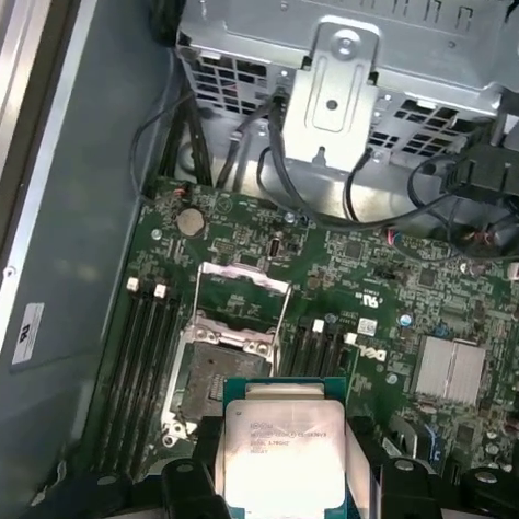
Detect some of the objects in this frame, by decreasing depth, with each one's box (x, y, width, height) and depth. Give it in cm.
black cable: [216, 96, 57, 93]; 34.5 cm
black cable: [185, 82, 27, 104]; 33.8 cm
black cable: [343, 148, 29, 74]; 32.9 cm
black memory slot: [101, 295, 52, 175]; 32.0 cm
black memory slot: [128, 299, 52, 179]; 32.0 cm
black memory slot: [94, 296, 53, 172]; 31.9 cm
black memory slot: [107, 299, 57, 173]; 31.7 cm
black memory slot: [321, 331, 22, 46]; 31.4 cm
black cable: [407, 154, 53, 74]; 31.3 cm
black cable: [128, 92, 64, 112]; 28.9 cm

